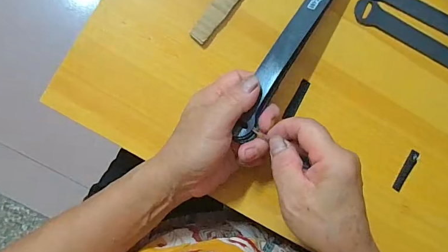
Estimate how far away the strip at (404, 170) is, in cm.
34.4
